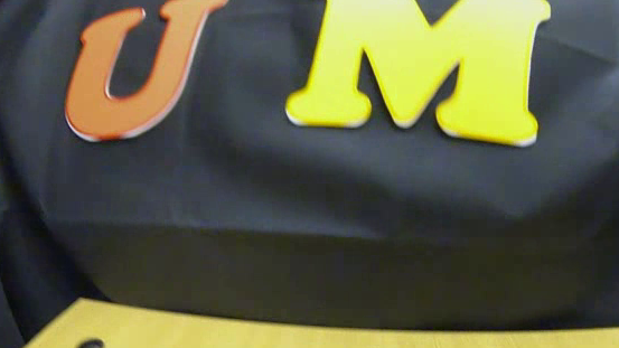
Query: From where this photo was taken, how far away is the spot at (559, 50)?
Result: 40.5 cm
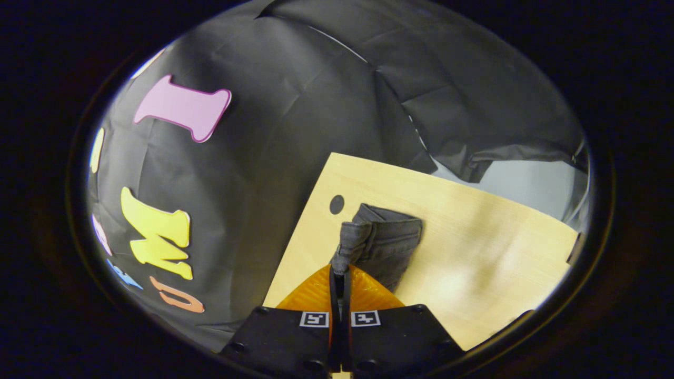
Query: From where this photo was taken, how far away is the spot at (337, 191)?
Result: 48.1 cm
